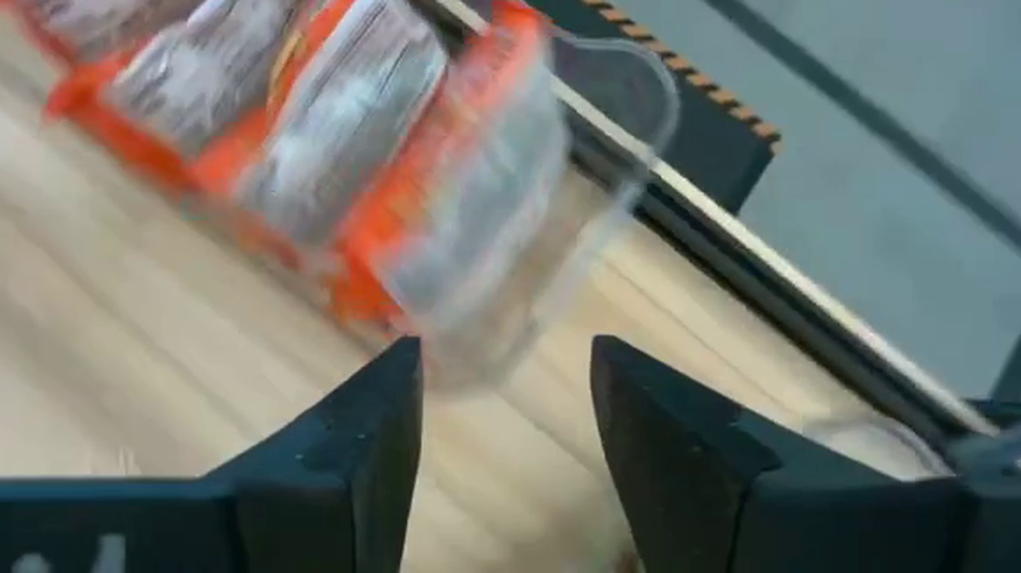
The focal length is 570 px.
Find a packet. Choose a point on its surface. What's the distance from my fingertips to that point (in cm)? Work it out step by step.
Where the fingertips would meet: at (516, 356), depth: about 10.9 cm
Packet: at (441, 226), depth: about 22.6 cm
Forward = object depth - fingertip depth = 22.6 - 10.9 = 11.7 cm
Right of the fingertips: about -1.8 cm
Down from the fingertips: about -3.1 cm
Straight-line distance = sqrt(forward^2 + right^2 + down^2) = sqrt(11.7^2 + (-1.8)^2 + (-3.1)^2) = 12.2 cm
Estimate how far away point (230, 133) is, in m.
0.225
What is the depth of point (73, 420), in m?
0.273
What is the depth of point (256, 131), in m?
0.221
